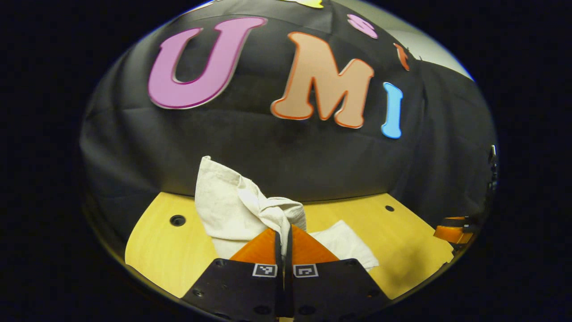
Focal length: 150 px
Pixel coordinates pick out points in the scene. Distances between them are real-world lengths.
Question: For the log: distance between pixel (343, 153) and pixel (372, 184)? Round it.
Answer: It comes to 26 cm.

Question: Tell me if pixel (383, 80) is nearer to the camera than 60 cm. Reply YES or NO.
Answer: YES

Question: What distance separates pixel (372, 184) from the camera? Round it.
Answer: Its depth is about 52 cm.

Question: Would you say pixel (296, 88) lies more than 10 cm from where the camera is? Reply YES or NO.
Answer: YES

